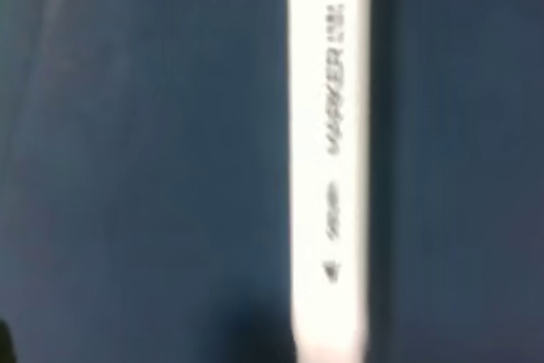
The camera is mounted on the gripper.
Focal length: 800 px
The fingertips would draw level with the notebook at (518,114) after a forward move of 6.9 cm.
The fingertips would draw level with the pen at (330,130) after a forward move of 5.1 cm.
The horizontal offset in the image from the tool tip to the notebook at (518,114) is 5.0 cm to the right.
